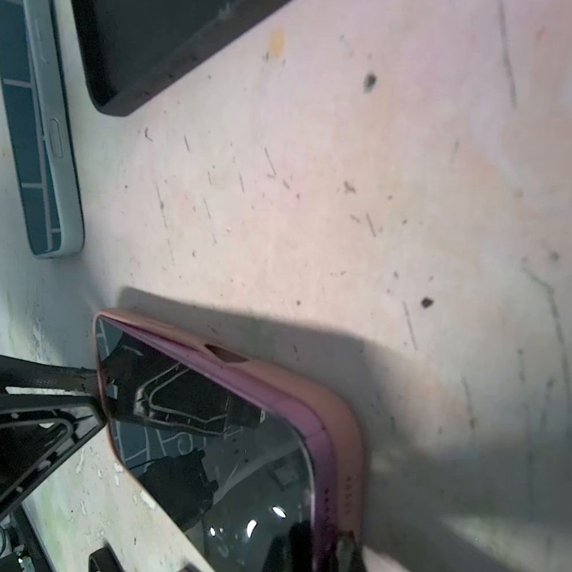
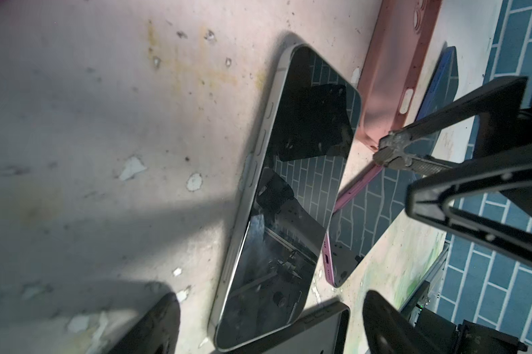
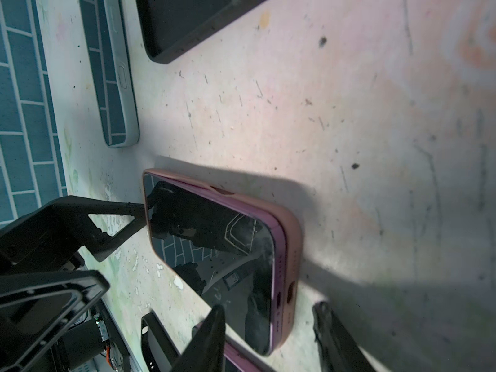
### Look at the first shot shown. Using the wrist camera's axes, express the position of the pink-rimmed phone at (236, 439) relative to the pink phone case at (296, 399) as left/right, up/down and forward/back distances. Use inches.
0.7 inches to the left, 0.6 inches down, 0.8 inches forward

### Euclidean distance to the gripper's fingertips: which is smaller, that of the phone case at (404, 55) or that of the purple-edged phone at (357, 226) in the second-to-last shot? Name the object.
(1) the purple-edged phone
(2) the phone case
(1)

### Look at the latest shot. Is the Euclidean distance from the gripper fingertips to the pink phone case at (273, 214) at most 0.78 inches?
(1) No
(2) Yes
(1)

